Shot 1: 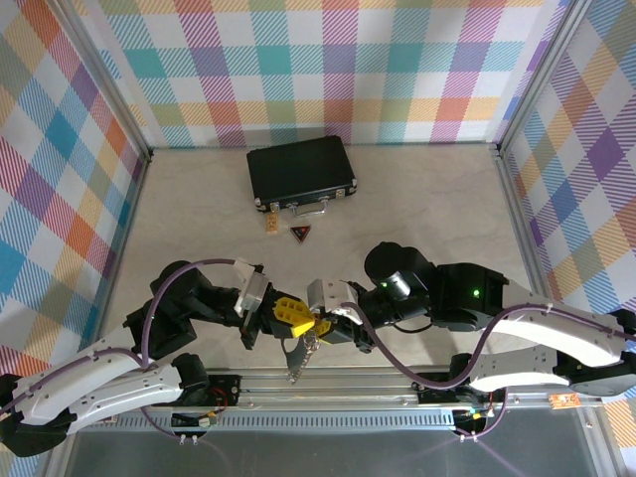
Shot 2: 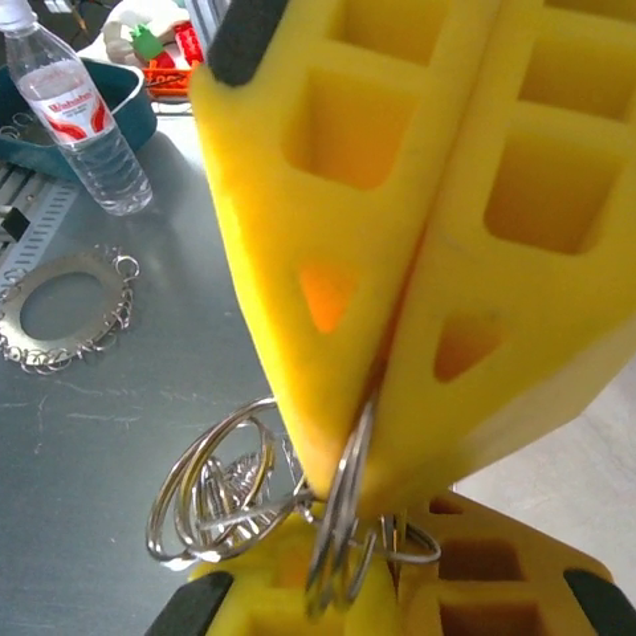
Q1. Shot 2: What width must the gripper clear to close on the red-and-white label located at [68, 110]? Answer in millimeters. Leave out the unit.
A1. 58

